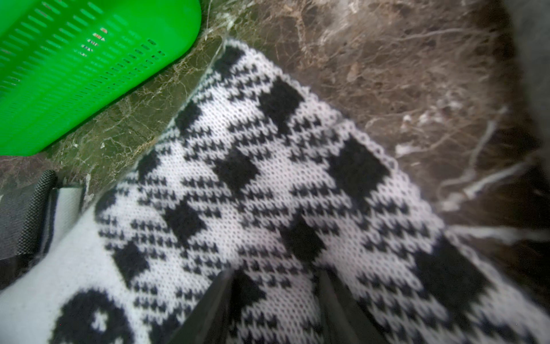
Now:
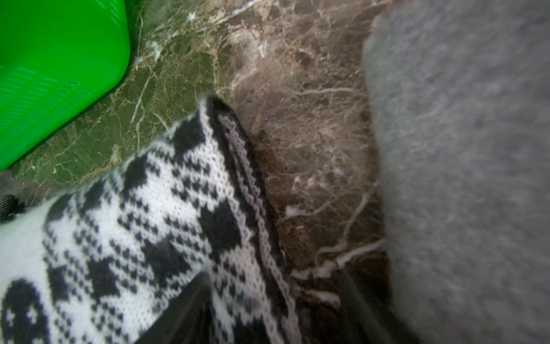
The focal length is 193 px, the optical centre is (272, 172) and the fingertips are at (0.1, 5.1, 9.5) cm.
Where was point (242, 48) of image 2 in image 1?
[330, 7]
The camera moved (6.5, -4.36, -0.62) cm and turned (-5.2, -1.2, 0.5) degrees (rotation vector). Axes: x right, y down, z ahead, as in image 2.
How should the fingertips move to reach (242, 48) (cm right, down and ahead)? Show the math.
Same point in image 1: (330, 7)
Lens distortion: small
Corrected for the turn = (330, 7) rotated by (5.2, 1.2, -0.5) degrees = (338, -28)
Parallax in x = 338 - 242 = 96 px
Pixels from centre = 338 - 272 = 66 px
Depth = (focal length * move right - pixels from centre * move ahead) / parallax = (193 * 6.5 - 66 * (-0.62)) / 96 = (1254.5 - (-40.92)) / 96 = 1295.42 / 96 = 13.5 cm
Right of the camera ~ -2.1 cm
Down from the camera ~ -8.2 cm
From the fingertips = (right, down, depth) - fingertips = (-2.1, -8.2, 13.5) - (0.1, 5.1, 9.5) = (-2.2, -13.3, 4.0) cm
Between the fingers? no
